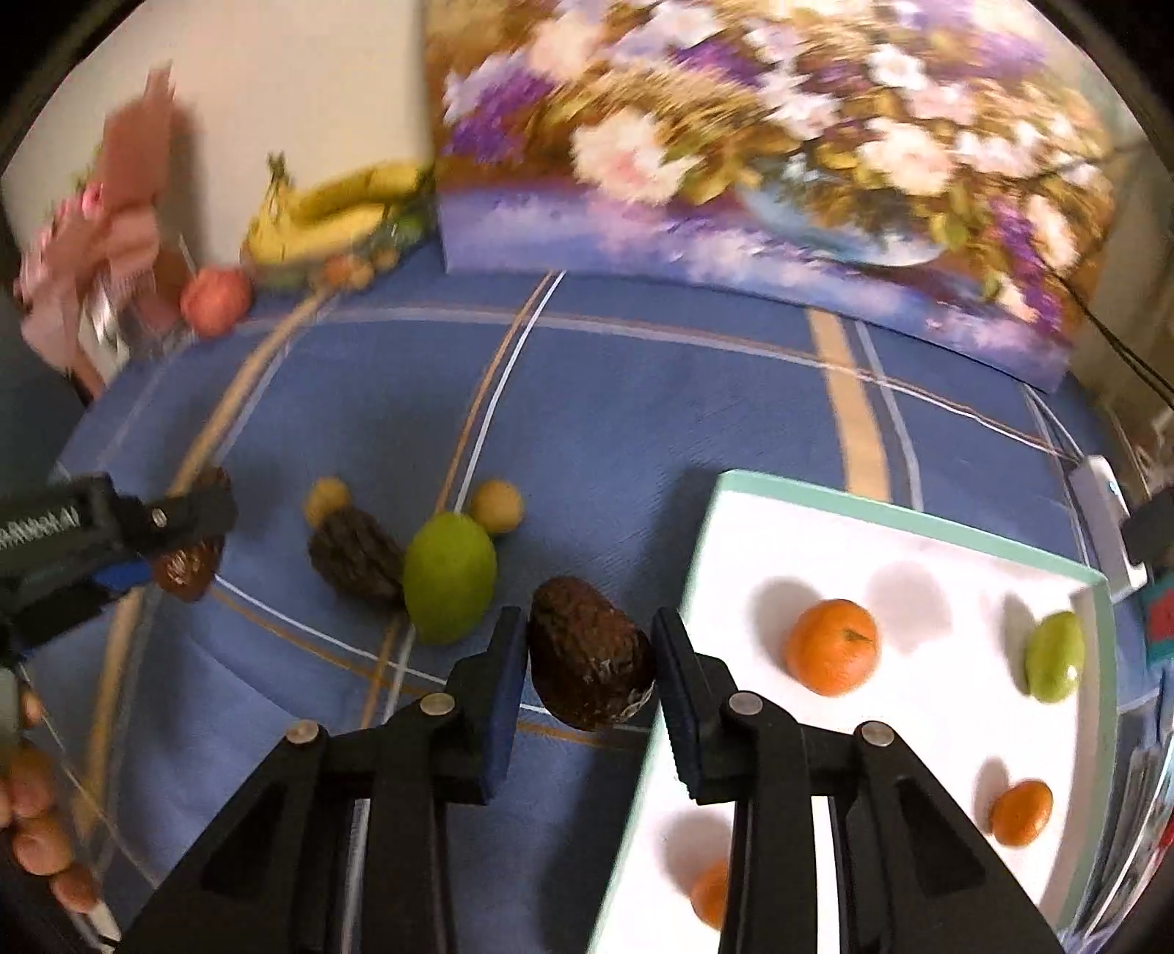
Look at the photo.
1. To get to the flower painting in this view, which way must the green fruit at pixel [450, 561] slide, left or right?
right
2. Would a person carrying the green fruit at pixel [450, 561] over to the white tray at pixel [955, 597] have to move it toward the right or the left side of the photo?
right
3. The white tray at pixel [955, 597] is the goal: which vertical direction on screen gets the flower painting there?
down
